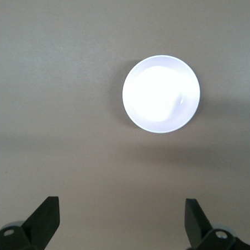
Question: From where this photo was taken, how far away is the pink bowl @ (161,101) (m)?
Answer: roughly 0.37 metres

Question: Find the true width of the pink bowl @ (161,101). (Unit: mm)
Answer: roughly 124 millimetres

